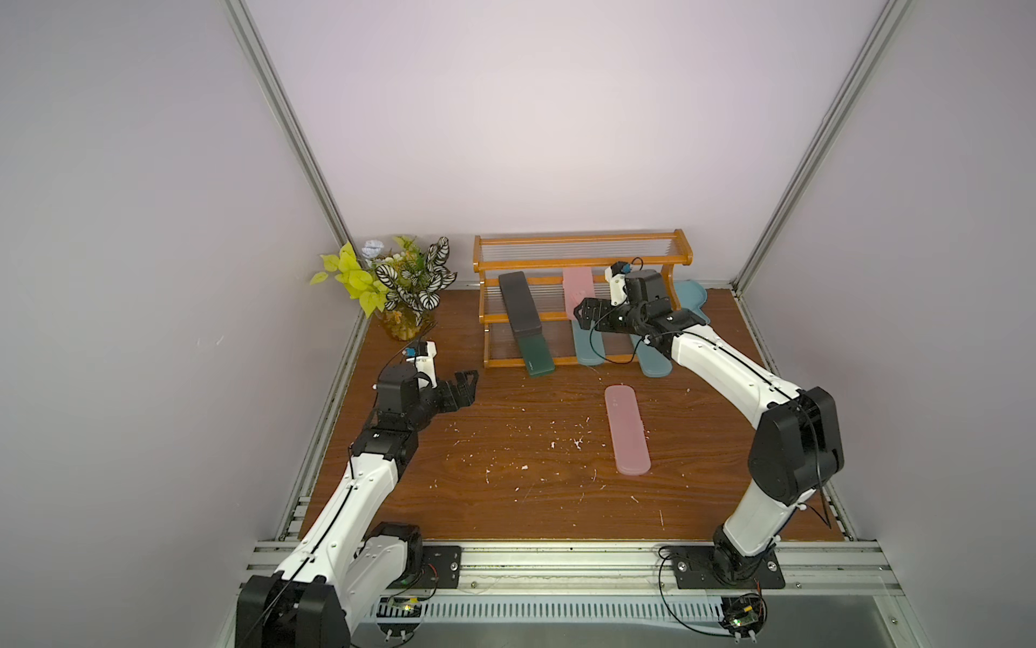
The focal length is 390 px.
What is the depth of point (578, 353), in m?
1.031
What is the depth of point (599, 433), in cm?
92.4
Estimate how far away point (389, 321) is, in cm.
104.6
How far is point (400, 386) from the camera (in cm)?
61.0
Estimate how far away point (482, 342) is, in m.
1.052
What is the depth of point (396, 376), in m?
0.635
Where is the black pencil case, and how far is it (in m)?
(525, 318), 0.942 m
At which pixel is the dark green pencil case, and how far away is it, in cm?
(538, 358), 103.0 cm
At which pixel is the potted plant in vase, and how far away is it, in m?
(398, 286), 0.880 m
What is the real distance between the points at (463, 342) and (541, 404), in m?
0.287
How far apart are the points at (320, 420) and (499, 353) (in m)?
0.521
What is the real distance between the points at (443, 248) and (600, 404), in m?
0.558
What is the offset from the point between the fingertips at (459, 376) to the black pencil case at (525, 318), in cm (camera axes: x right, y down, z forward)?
13.8, -12.3, 10.5
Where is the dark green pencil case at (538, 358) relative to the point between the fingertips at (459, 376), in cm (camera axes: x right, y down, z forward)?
17.1, -1.9, 19.3
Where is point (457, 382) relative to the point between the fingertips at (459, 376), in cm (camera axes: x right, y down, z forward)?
1.2, -0.2, -9.0
